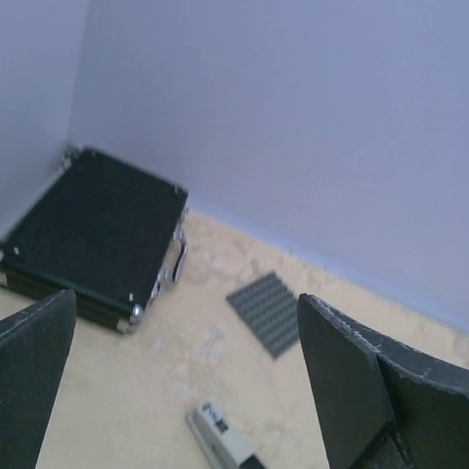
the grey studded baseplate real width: 0.122 m
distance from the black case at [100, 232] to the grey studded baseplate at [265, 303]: 0.302 m
